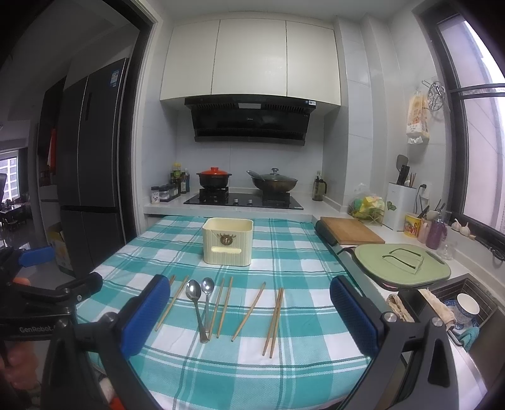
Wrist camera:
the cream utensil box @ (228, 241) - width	0.157 metres
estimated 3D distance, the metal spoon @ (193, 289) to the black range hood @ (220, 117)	1.250 metres
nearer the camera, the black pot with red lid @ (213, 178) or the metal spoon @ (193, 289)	the metal spoon
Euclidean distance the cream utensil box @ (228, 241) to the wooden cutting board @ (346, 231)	0.503 metres
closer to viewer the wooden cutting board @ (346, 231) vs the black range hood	the wooden cutting board
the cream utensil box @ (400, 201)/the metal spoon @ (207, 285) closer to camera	the metal spoon
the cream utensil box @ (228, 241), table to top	0.122 metres
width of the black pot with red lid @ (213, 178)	0.205 metres
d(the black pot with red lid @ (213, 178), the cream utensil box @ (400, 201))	1.153 metres
